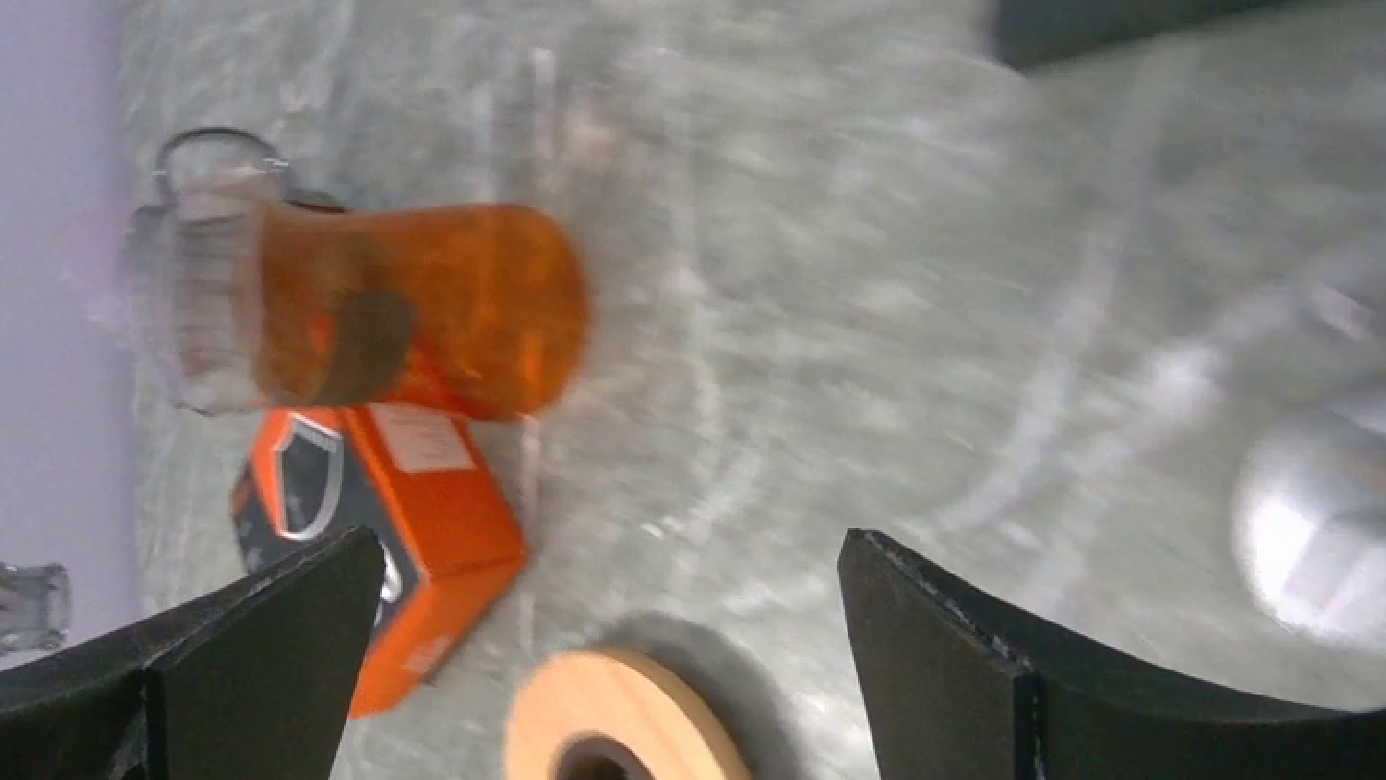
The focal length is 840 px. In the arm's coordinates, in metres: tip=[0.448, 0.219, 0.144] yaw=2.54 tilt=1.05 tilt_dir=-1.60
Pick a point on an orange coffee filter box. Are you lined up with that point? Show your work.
Orange coffee filter box: pixel (375, 467)
Spot straight below the gripper: (925, 488)
Offset right in the picture ≈ -0.202 m
Offset up in the picture ≈ -0.002 m
Picture right, in the arm's axes = (cos(yaw), sin(yaw)) = (cos(2.54), sin(2.54)) = (-0.824, 0.566)
Picture up, in the arm's axes = (-sin(yaw), cos(yaw)) = (-0.566, -0.824)
Move = offset right · picture right + offset up · picture up = -0.202 · (-0.824, 0.566) + (-0.002) · (-0.566, -0.824) = (0.168, -0.113) m
Goal = tip + move = (0.448, 0.219) + (0.168, -0.113) = (0.616, 0.106) m
Length of the move = √(0.168² + (-0.113)²) = 0.202 m
Lined up (within 0.02 m)? 0.202 ≥ 0.02, so no
